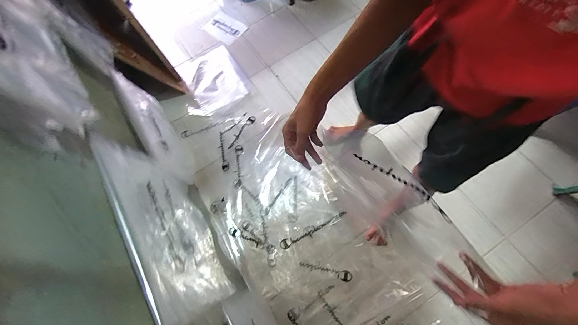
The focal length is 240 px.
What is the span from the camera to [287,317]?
1120 mm

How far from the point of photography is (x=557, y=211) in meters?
1.181

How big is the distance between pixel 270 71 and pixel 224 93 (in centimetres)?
32.6

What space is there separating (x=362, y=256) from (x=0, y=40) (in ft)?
4.384

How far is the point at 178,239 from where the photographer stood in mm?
685

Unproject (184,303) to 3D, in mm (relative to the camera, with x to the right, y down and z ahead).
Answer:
(-267, 361, 625)

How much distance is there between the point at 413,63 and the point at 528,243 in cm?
121.1

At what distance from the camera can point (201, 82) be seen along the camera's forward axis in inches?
62.08

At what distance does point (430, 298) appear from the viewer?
43.70 inches

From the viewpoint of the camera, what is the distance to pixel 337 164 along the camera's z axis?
1310 millimetres

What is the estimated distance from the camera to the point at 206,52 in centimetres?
162.9

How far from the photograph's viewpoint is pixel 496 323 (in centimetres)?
35.2

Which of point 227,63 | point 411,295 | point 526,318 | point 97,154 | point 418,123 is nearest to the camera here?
point 526,318

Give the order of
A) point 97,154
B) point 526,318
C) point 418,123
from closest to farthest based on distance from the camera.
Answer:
1. point 526,318
2. point 97,154
3. point 418,123

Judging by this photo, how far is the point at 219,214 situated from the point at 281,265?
0.422m

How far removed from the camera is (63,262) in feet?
1.394

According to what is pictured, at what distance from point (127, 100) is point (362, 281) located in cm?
131.9

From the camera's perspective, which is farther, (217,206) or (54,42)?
(217,206)

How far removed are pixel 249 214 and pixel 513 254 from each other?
4.238ft

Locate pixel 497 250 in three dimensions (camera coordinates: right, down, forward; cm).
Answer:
(101.4, 42.9, 119.0)

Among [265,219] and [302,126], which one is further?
[265,219]

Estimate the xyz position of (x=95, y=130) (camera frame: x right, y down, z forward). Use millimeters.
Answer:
(-495, -83, 623)
